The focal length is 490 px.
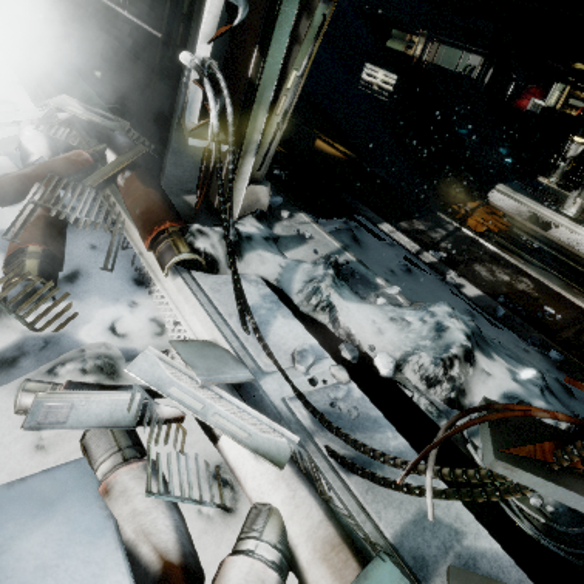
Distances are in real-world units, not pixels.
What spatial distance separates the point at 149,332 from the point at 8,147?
2.72 metres

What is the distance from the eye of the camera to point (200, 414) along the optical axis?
256 cm

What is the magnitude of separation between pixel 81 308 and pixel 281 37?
2.47m

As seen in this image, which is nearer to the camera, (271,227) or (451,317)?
(451,317)

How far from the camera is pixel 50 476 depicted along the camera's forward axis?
7.61ft

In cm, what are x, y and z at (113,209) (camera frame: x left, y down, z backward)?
(154, -73, -416)

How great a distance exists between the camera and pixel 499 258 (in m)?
7.03

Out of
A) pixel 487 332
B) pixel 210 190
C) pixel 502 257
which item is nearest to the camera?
pixel 210 190

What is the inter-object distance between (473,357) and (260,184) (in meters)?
2.30

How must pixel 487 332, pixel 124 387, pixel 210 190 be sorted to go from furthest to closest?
pixel 487 332 → pixel 210 190 → pixel 124 387

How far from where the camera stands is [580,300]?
6.52 m

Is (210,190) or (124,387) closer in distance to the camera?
(124,387)

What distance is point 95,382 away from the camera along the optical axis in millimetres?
2876

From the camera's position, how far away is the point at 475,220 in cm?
768

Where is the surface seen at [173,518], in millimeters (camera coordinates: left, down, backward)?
(493, 917, -2200)

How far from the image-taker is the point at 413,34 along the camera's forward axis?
12.0m

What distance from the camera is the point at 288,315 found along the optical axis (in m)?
3.56

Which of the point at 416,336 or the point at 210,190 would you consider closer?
the point at 416,336

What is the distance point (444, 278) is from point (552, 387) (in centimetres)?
186

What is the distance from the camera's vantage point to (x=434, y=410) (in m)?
3.23

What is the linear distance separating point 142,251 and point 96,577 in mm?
2353

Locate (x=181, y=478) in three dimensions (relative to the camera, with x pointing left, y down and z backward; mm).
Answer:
(499, 815, -2356)

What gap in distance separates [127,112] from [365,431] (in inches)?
182
